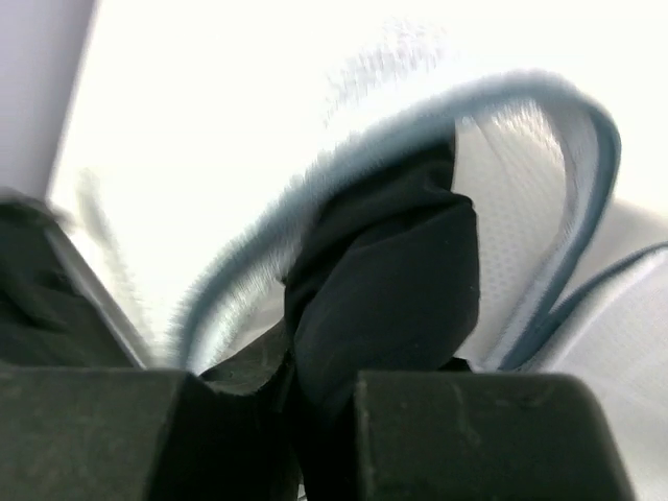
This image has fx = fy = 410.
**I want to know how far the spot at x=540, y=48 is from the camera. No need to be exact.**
190 mm, roughly.

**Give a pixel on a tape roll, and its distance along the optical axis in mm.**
The camera can't see the tape roll from here.

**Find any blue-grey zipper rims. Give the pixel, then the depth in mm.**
x=586, y=218, 178 mm

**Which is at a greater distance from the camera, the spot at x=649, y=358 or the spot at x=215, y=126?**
That would be the spot at x=215, y=126.

